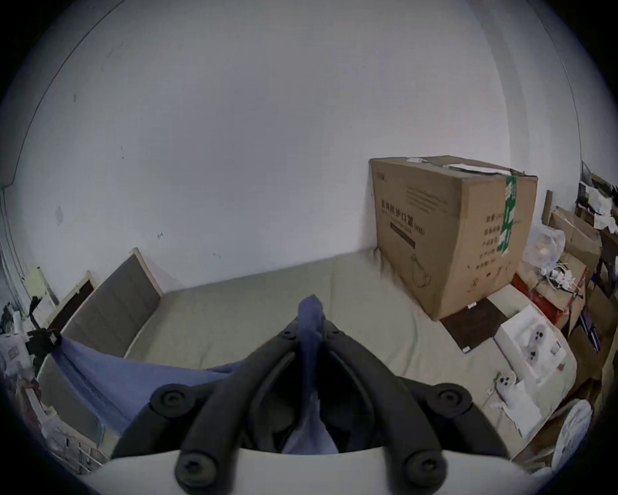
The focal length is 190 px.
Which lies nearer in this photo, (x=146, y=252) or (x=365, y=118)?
(x=365, y=118)

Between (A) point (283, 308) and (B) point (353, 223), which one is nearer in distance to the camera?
(A) point (283, 308)

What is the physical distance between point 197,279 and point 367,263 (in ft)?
3.39

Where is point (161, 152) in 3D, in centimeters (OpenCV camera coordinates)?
(-76.4, -48.8, 70.9)

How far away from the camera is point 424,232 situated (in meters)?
0.56

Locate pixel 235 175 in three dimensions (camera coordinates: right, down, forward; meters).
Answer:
(-0.353, -0.343, 0.827)

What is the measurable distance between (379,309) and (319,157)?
710 millimetres

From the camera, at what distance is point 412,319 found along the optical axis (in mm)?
596

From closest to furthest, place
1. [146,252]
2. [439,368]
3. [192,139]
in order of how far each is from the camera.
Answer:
[439,368] < [192,139] < [146,252]

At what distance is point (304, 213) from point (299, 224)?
0.07 m

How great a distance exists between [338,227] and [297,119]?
58.2cm

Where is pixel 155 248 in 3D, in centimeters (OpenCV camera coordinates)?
(-97.6, 1.2, 94.9)

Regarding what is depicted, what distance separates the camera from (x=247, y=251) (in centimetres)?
101.7

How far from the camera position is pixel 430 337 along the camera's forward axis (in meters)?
0.51

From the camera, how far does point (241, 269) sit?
106.5 centimetres

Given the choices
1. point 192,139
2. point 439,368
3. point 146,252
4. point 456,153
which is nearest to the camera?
point 439,368

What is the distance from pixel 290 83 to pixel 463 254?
3.091ft

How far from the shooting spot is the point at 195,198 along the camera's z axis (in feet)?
2.79

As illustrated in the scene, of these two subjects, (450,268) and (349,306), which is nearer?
(450,268)

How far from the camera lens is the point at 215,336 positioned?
69.6 cm

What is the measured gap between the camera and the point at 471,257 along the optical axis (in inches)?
17.11

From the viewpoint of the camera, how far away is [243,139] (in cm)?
74.8

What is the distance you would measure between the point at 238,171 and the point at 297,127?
34.8 cm
